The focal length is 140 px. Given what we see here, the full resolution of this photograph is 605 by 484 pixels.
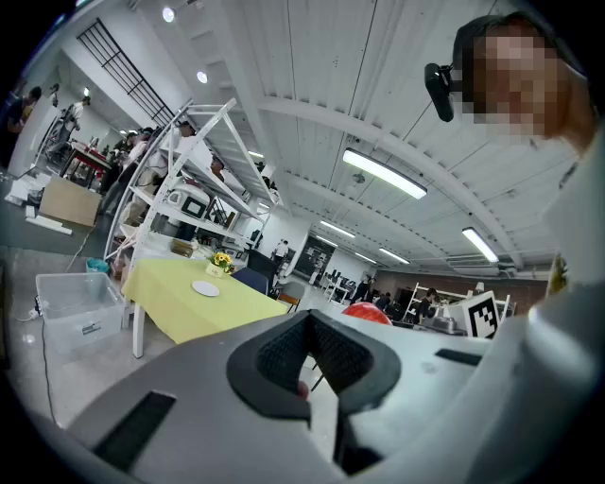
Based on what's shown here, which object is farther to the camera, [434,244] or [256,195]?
[434,244]

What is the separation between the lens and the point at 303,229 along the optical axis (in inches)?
213.28

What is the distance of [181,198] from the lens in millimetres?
978

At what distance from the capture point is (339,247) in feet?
16.813

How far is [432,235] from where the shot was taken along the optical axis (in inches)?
108.38

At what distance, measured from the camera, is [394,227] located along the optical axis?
317.8cm

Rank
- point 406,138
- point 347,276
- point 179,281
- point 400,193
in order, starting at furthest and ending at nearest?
point 347,276 → point 400,193 → point 406,138 → point 179,281

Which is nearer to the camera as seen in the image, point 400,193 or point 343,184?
point 400,193

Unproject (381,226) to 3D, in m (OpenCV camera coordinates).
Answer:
(2.121, -0.414, 3.704)

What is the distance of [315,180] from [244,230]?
6.400 ft

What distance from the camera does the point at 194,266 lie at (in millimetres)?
856

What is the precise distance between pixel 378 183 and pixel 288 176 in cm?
211.9

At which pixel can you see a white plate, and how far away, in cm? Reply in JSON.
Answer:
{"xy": [204, 289], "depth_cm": 65.1}

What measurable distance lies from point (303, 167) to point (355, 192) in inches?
48.89

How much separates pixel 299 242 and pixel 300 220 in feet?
2.741

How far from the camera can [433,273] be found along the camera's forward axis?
3581 mm

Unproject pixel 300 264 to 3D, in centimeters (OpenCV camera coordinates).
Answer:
(-19.4, 89.6, 551.2)

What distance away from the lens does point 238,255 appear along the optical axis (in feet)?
7.888
